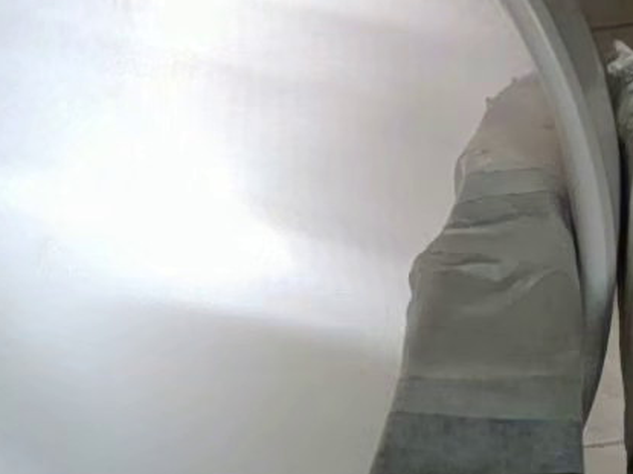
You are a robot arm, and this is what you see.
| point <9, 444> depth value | 154 mm |
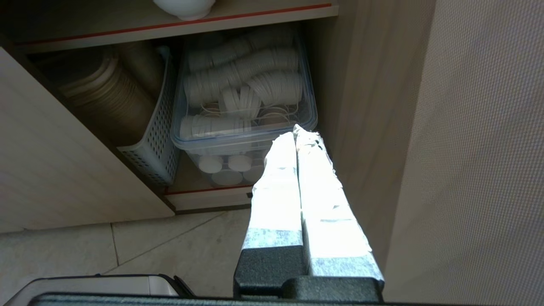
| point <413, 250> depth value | 248 mm |
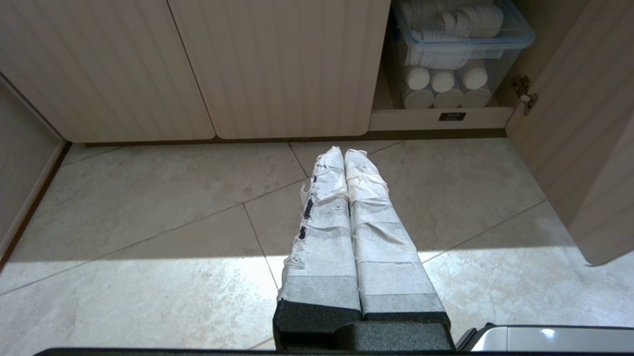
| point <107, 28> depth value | 634 mm |
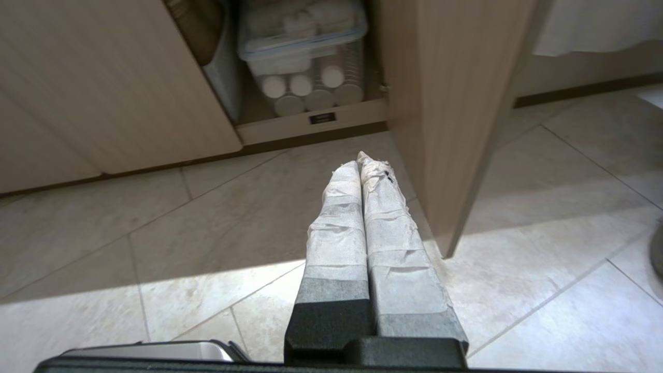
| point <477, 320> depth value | 647 mm |
